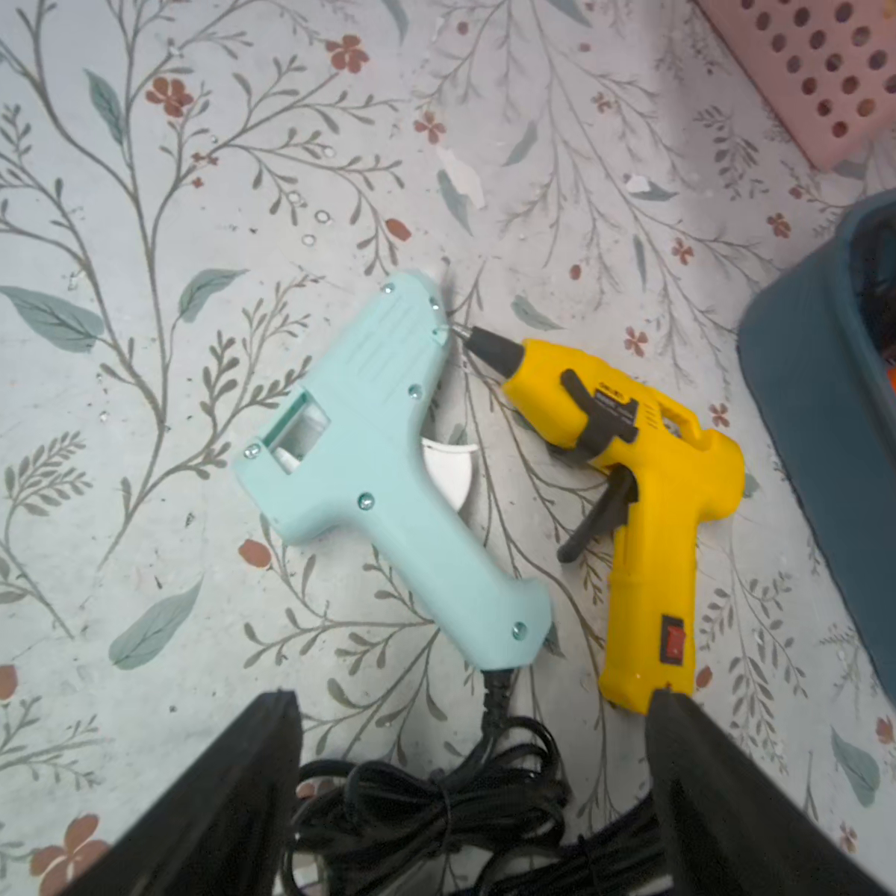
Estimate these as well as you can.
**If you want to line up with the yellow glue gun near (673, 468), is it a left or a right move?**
Right, that's it.

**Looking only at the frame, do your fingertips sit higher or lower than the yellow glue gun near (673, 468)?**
In the frame, the fingertips appear lower than the yellow glue gun near (673, 468).

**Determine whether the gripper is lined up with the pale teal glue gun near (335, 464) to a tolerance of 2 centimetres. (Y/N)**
N

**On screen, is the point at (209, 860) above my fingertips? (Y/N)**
N.

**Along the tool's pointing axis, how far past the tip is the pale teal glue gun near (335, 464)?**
It's 7.8 centimetres.

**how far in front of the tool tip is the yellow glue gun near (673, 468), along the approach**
Roughly 11.0 centimetres ahead of the tips.

